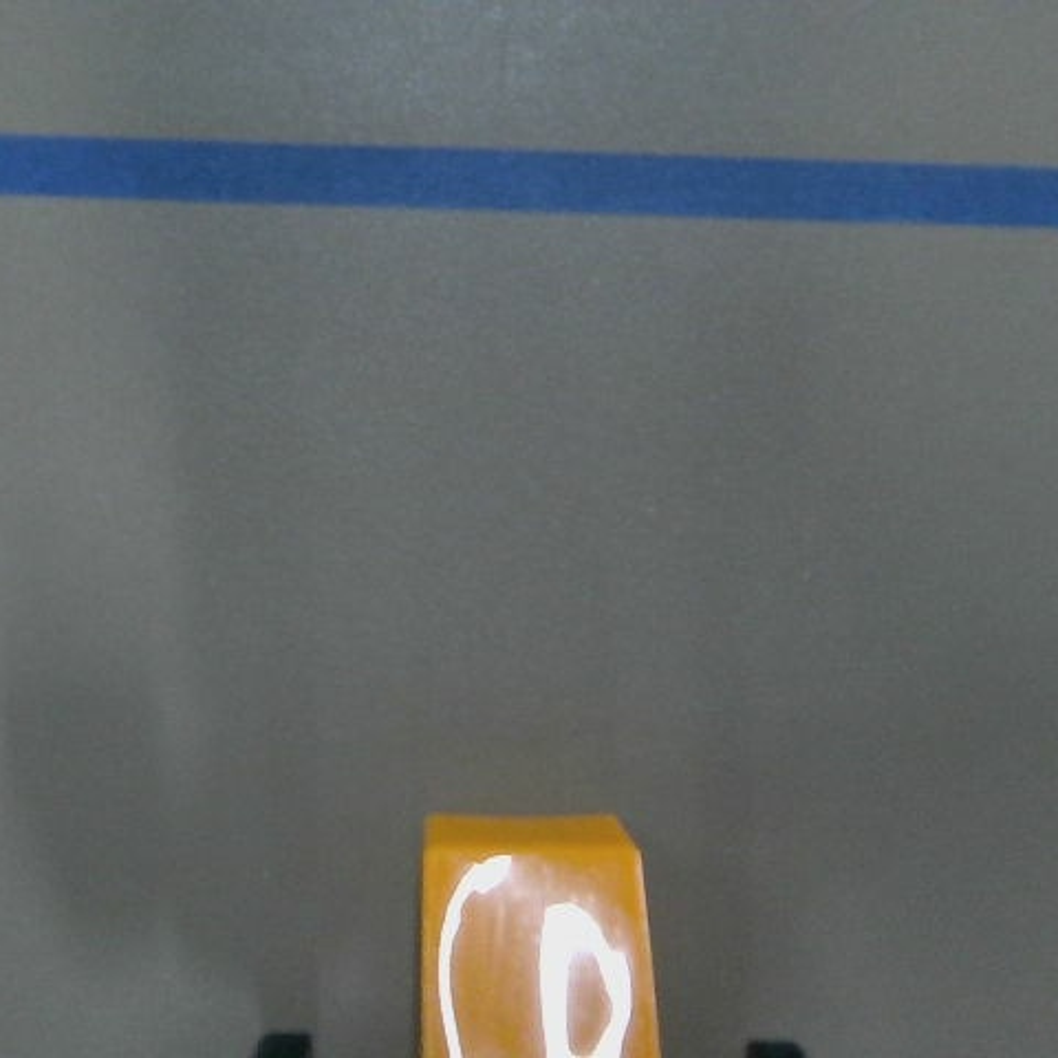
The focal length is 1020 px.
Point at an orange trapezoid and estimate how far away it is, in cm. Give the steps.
Position in the image: (534, 935)
Endpoints: (419, 936), (649, 936)
Span in pixels = 649 - 419 = 230 px
Physical span ≈ 3.1 cm
Depth = focal length × physical span / span in pixels = 1020 × 3.1 / 230 = 13.7 cm
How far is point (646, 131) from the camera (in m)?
0.166
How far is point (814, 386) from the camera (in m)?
0.165
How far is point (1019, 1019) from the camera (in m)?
0.163
